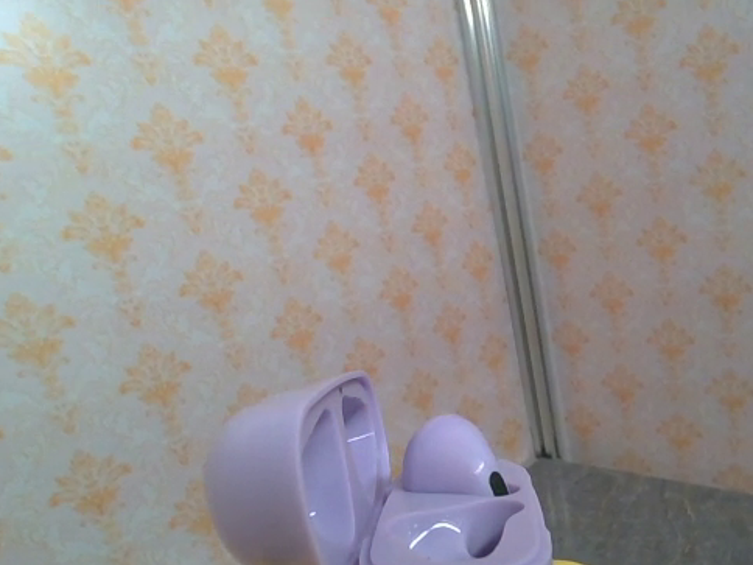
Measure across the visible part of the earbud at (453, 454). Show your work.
Physical size ≈ 1.2 cm
Opposite edges: (406, 452), (493, 456)
Apparent size = sqrt((493 - 406)^2 + (456 - 452)^2) = 87 px
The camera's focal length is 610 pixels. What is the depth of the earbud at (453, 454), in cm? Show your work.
Distance = focal length * physical size / apparent size = 610 * 1.2 / 87 = 8.4 cm
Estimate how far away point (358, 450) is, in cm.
8.6
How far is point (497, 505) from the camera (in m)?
0.074
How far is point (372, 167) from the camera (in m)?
0.665
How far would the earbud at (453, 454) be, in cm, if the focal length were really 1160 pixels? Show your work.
Distance = focal length * physical size / apparent size = 1160 * 1.2 / 87 = 16.0 cm
